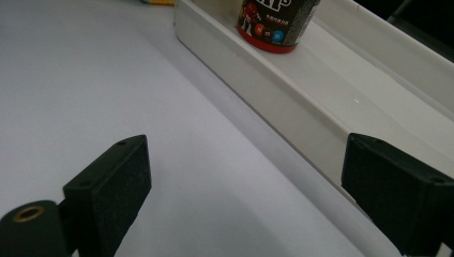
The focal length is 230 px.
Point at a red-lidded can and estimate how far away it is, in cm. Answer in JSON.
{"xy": [273, 19], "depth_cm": 19.7}
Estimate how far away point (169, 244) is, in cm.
10.7
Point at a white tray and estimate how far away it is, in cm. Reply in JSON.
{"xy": [360, 82], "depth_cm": 23.5}
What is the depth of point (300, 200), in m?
0.14
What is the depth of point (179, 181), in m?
0.13
